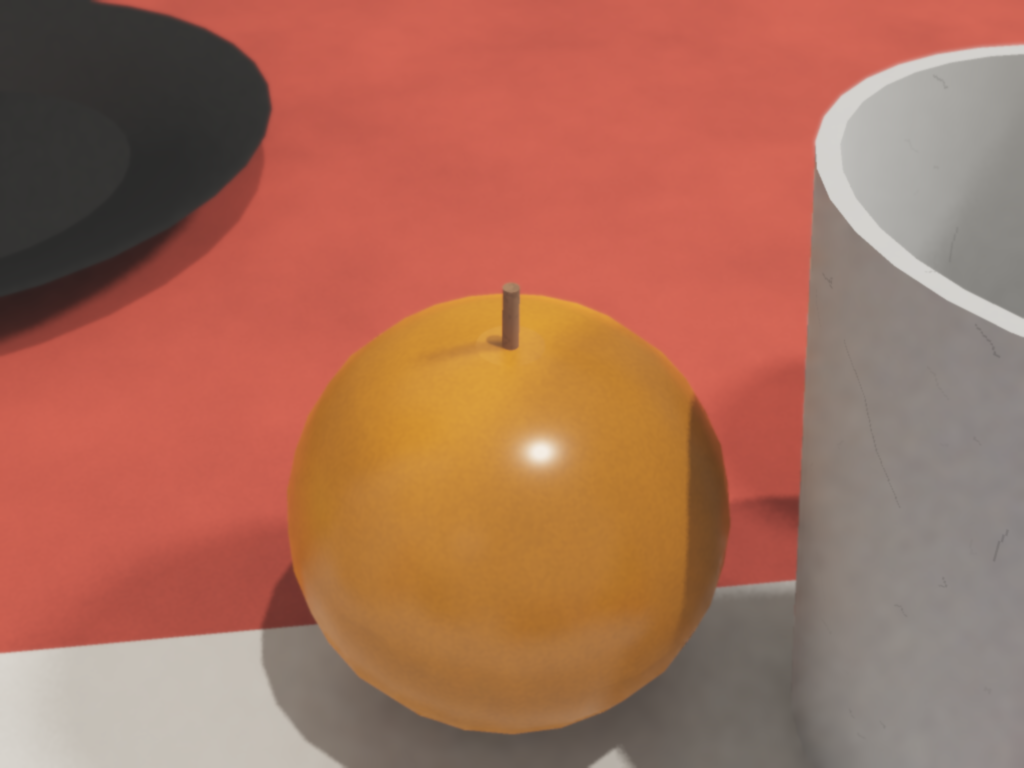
- Range to the point at x=680, y=753?
Options: 14.0 inches | 25.2 inches | 7.8 inches
- 7.8 inches
- Is the point at x=401, y=553 more in the foreground than the point at x=852, y=267?
Options: No | Yes
- No
- I'd like the distance from the camera to the point at x=45, y=289.
Options: 7.4 inches | 4.5 inches | 12.1 inches
- 12.1 inches
- how far away is the point at x=839, y=272 from the camera in this shot
Options: 2.7 inches | 5.5 inches
- 5.5 inches
- Distance of the point at x=842, y=231 relative to the point at x=401, y=553?
Options: 2.8 inches | 5.8 inches | 1.4 inches
- 2.8 inches
